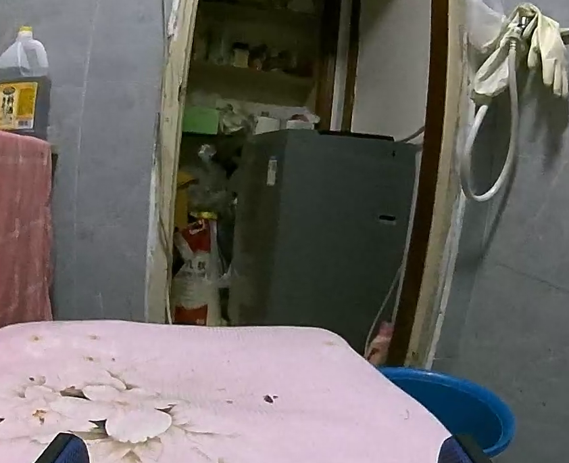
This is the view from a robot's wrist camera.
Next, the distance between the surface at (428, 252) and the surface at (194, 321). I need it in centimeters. My estimate is 109.7 cm.
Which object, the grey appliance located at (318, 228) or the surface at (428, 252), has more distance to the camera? Probably the grey appliance located at (318, 228).
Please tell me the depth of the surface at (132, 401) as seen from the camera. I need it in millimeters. About 301 mm from the camera.
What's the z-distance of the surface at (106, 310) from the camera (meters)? About 0.819 m.
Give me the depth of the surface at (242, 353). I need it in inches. Depth: 16.9 in.
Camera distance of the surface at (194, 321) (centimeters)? I'd estimate 175.9 cm.
